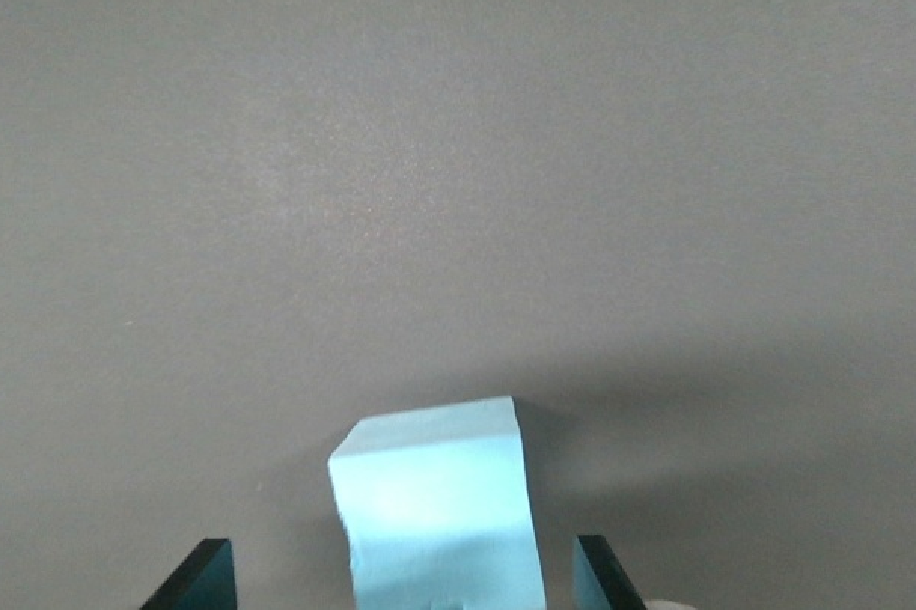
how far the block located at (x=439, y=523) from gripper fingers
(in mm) 17 mm
